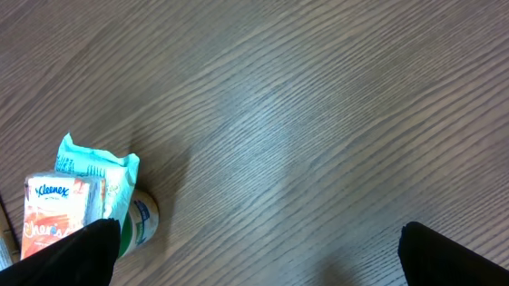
(1) Looking at this frame, should the TCP go left to align with the green packet @ (x=80, y=161)? Reply YES or NO.
Solution: YES
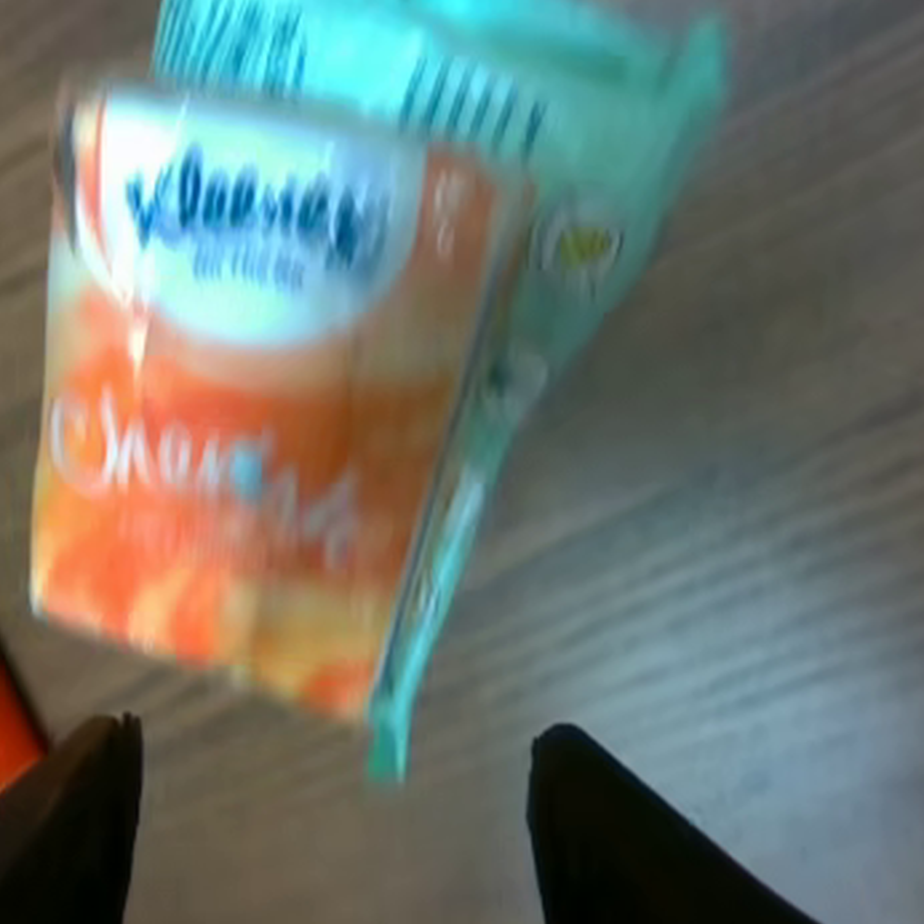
(2) Looking at this frame, should the TCP go left to align with the green packet @ (x=474, y=60)? Reply YES or NO.
Solution: NO
